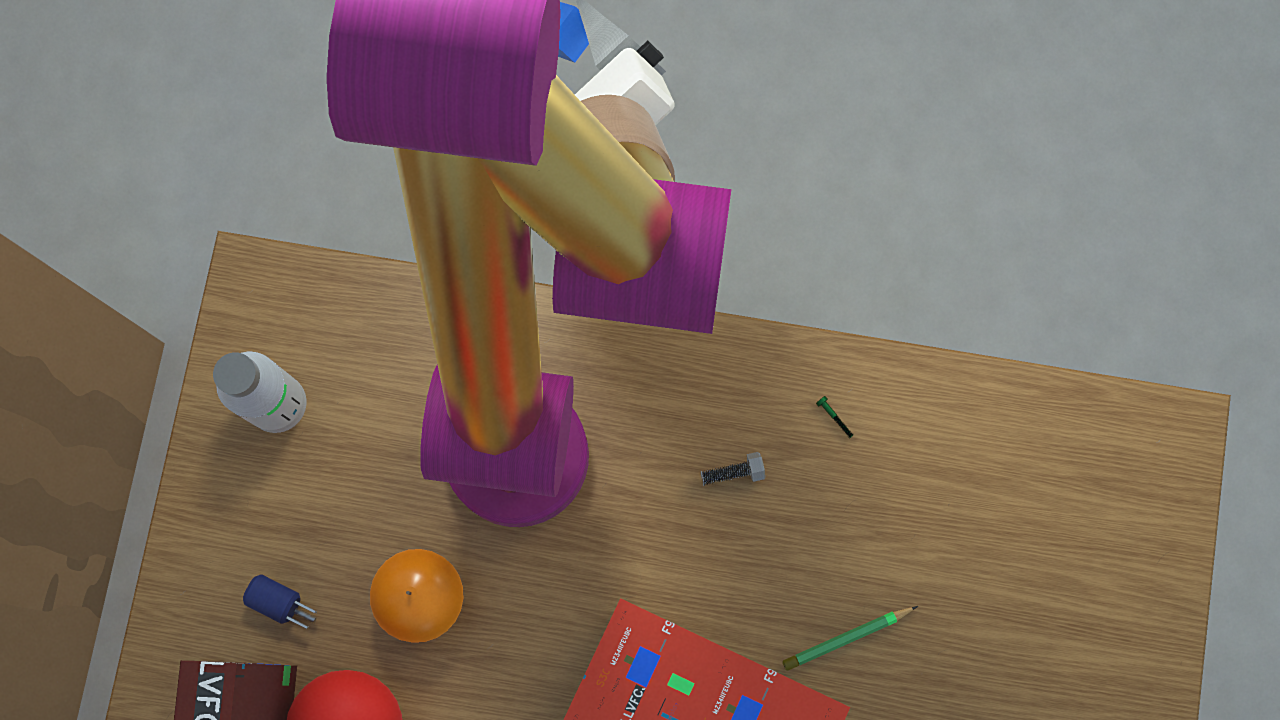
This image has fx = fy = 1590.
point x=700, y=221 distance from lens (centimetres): 86
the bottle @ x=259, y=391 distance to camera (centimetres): 114
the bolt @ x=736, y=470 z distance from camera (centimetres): 121
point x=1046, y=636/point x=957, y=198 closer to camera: point x=1046, y=636
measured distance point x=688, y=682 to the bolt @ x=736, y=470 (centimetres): 16
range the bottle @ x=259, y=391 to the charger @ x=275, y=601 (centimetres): 16
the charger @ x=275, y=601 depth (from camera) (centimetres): 119
